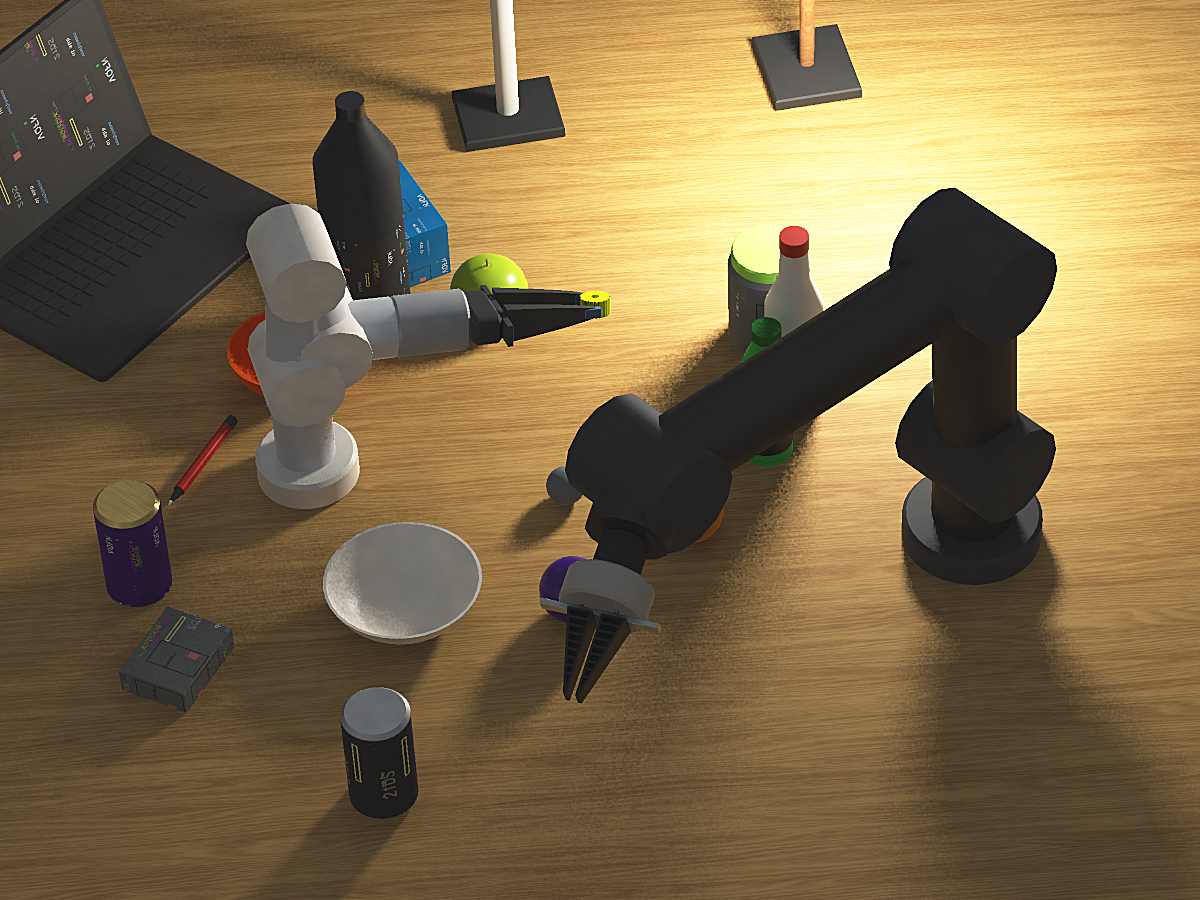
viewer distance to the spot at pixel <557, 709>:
13.1 ft.
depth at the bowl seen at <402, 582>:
13.5 ft.
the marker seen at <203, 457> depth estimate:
13.9 ft.
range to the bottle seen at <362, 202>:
13.8 ft.
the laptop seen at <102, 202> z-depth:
14.9 ft.
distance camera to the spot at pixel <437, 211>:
14.5 ft.
